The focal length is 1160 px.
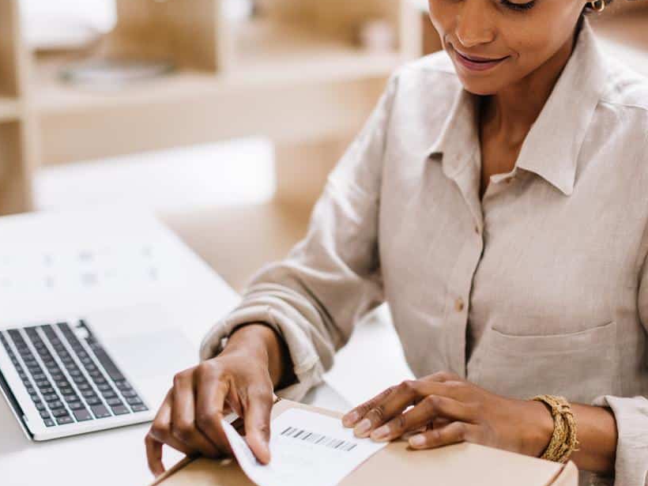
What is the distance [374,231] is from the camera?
1487 mm

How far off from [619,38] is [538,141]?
8.95ft

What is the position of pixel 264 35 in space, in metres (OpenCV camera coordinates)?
(-0.17, -0.59, 3.29)

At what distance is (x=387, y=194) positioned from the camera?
4.75 ft

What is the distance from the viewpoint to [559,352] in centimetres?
125

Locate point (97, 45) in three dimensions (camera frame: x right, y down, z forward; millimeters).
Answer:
(-613, -535, 3141)

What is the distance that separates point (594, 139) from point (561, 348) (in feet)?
0.75

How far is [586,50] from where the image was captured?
1275mm

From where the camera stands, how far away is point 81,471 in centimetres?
118

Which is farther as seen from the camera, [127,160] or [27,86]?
[127,160]

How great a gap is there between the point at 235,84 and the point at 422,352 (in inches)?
63.6

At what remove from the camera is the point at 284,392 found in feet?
4.29

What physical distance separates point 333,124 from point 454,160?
1.87 metres

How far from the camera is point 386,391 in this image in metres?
1.06

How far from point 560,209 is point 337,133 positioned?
202 cm

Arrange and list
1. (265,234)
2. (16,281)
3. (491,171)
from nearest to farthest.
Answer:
(491,171), (16,281), (265,234)

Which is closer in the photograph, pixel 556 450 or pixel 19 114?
pixel 556 450

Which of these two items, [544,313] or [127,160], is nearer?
[544,313]

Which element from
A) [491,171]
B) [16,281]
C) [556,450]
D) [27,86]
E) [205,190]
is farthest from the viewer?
[205,190]

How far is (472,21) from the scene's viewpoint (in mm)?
1166

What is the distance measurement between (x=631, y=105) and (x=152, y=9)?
216cm

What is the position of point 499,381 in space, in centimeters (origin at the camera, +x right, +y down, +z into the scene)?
(20, 16, 130)

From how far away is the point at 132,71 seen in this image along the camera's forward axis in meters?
2.88
